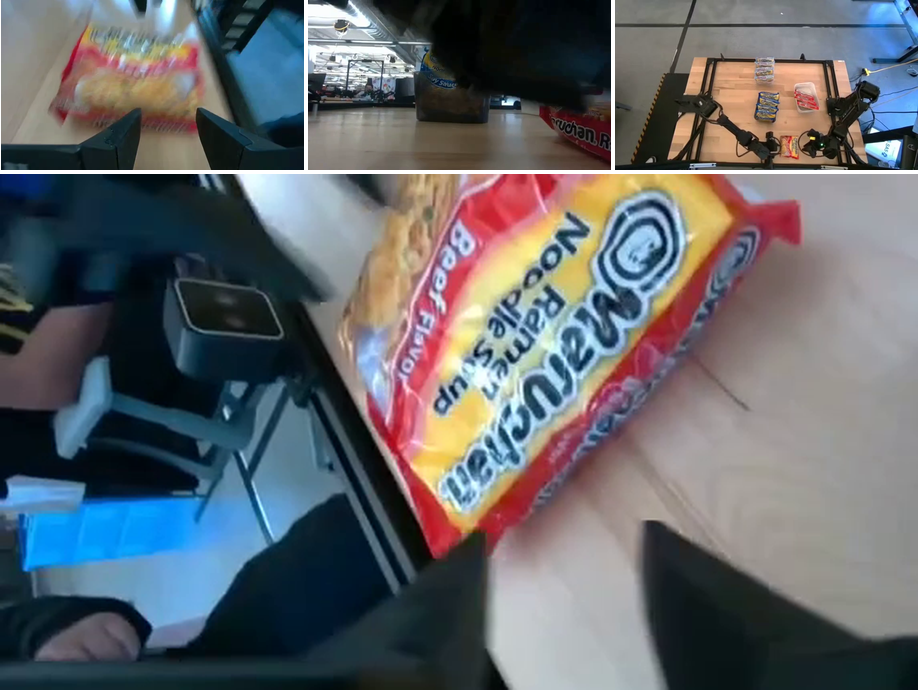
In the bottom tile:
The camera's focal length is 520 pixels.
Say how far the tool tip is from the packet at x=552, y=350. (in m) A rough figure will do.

That's about 0.05 meters.

